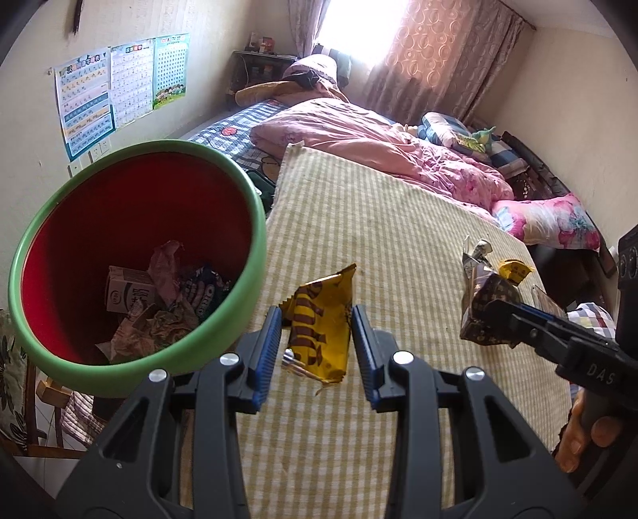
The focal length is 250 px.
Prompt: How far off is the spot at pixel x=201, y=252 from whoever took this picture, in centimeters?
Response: 26.3 cm.

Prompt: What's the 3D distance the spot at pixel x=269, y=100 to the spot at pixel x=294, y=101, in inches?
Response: 7.1 in.

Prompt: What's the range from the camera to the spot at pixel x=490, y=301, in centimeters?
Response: 12.4 cm.

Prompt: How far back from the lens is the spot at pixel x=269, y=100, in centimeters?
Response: 138.6 cm.

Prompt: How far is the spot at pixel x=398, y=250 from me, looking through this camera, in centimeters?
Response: 26.9 cm.

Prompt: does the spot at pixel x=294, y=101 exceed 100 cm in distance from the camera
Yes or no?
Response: Yes.

